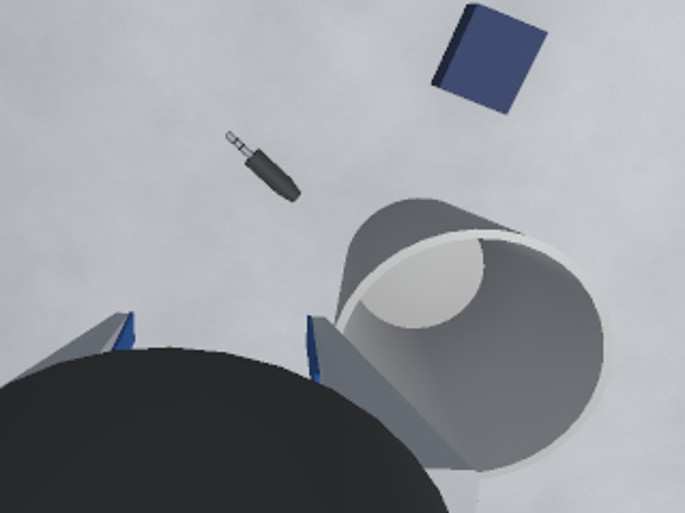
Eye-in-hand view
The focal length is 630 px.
> Tell me how far into the scene the cup at column 477, row 329 sits, measured from the camera. Measure in meters. Leave out the unit.
0.281
> Is it more than 0.13 metres from the camera to pixel column 267, row 181?
yes
> What depth does the camera see pixel column 604, row 475 at, in meters? Leave out the unit.
0.340
> What's the distance from my viewpoint to pixel column 643, row 297, in meters? Leave out the unit.
0.306
> Estimate how far from the lens the plug at column 267, row 170 is. Measure in meters. Leave out the unit.
0.257
